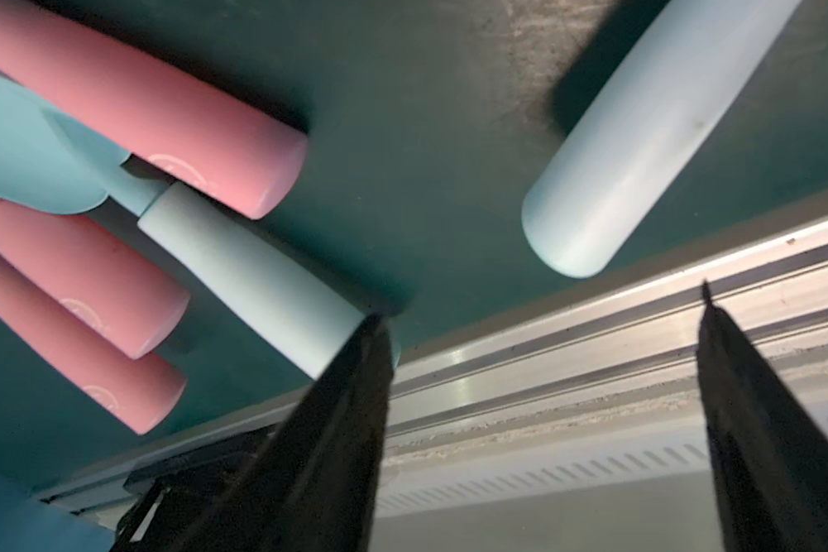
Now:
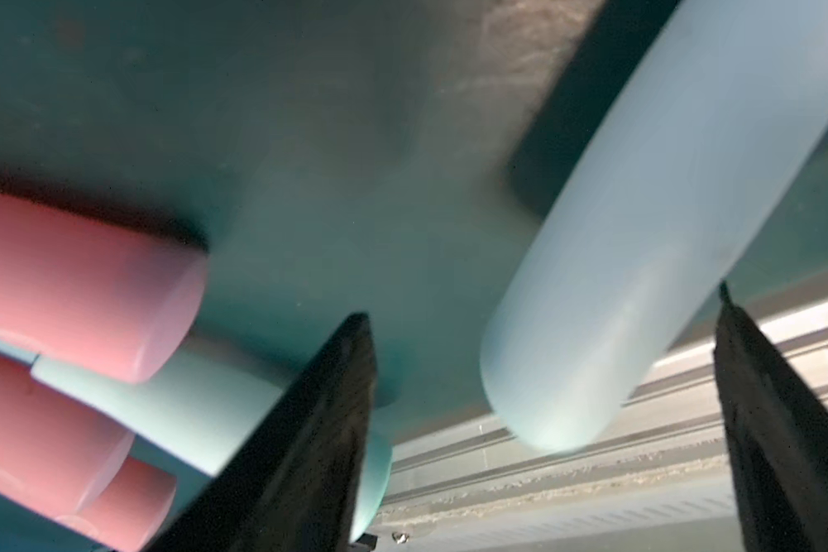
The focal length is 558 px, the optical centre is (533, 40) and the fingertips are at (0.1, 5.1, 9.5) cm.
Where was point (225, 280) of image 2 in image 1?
[307, 167]
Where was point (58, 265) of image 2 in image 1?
[217, 117]
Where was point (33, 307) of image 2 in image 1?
[192, 146]
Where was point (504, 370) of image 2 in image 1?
[540, 217]
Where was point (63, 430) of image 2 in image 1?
[139, 284]
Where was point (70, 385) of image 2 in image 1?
[166, 237]
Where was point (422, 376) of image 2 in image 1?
[435, 285]
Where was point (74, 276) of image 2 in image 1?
[227, 127]
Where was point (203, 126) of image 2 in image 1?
[341, 31]
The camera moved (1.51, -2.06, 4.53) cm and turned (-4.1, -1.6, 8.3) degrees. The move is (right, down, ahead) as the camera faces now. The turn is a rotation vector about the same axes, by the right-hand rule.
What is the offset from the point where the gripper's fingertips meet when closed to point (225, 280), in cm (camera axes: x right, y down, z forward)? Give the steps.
Match in image 1: (307, 167)
Lens distortion: small
Without the rotation = (307, 167) rotated by (4.1, 1.6, -8.3) degrees = (345, 154)
Shift in y = 154 − 280 = -126 px
Pixels from centre = 154 − 40 = 114 px
Depth = (focal length × move down − pixels from centre × move ahead) / shift = (558 × (-2.06) − 114 × 4.53) / (-126) = (-1149.48 − 516.42) / (-126) = -1665.9 / (-126) = 13.2 cm
Right of the camera ≈ -7.3 cm
Down from the camera ≈ 5.4 cm
From the fingertips = (right, down, depth) − fingertips = (-7.3, 5.4, 13.2) − (0.1, 5.1, 9.5) = (-7.4, 0.3, 3.7) cm
Between the fingers? no
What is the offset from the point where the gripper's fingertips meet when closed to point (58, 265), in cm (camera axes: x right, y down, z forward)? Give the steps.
Match in image 1: (217, 117)
Lens distortion: small
Without the rotation = (217, 117) rotated by (4.1, 1.6, -8.3) degrees = (251, 118)
Shift in x = 251 − 58 = 193 px
Pixels from centre = 251 − 533 = -282 px
Depth = (focal length × move right − pixels from centre × move ahead) / shift = (558 × 1.51 − (-282) × 4.53) / 193 = (842.58 − (-1277.46)) / 193 = 2120.04 / 193 = 11.0 cm
Right of the camera ≈ -9.4 cm
Down from the camera ≈ 4.2 cm
From the fingertips = (right, down, depth) − fingertips = (-9.4, 4.2, 11.0) − (0.1, 5.1, 9.5) = (-9.5, -0.9, 1.5) cm
Between the fingers? no
